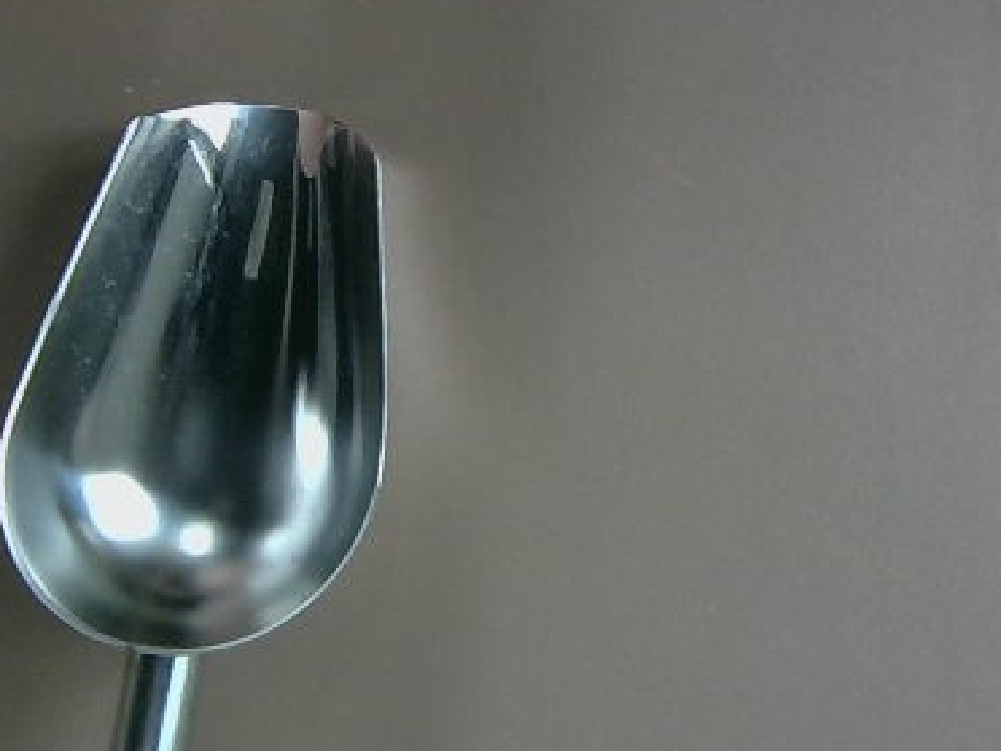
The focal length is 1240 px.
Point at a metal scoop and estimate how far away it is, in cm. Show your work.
Position in the image: (197, 415)
Endpoints: (4, 436), (341, 566)
Span in the image = √((341 - 4)² + (566 - 436)²) = 361 px
True span ≈ 9.2 cm
Distance = focal length × true span / span in the image = 1240 × 9.2 / 361 = 31.6 cm
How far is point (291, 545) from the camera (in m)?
0.33
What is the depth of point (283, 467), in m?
0.34
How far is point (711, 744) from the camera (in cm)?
35.3
